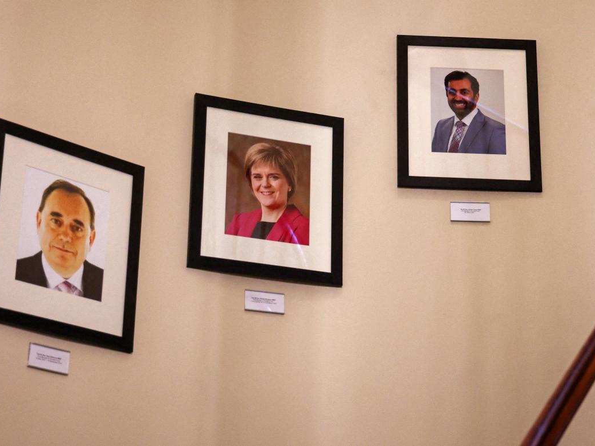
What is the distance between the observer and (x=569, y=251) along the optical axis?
4976 mm

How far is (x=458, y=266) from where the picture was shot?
4928mm

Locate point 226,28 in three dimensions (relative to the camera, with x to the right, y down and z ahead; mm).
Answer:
(-396, -1093, 5112)

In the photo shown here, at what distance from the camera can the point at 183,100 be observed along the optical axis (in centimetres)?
487

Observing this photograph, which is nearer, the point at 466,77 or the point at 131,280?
the point at 131,280

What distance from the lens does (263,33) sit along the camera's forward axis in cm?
517

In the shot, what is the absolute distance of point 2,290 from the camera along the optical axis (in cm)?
396

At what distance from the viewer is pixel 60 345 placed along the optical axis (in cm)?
414

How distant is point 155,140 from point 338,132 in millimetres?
1022

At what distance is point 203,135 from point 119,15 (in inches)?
30.3

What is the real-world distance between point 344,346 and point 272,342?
0.38 m

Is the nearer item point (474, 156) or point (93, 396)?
point (93, 396)

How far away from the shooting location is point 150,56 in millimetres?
4854

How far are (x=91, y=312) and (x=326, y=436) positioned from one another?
4.33ft

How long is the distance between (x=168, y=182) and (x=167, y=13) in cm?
97

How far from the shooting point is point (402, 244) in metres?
4.95

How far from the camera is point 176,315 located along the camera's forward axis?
14.9 feet

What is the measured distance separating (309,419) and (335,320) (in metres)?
0.53

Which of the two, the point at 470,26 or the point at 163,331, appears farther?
the point at 470,26

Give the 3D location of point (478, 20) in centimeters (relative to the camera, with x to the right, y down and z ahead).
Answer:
(107, -120, 540)

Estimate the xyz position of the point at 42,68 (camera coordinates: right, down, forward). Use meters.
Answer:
(-1.24, -0.75, 4.41)
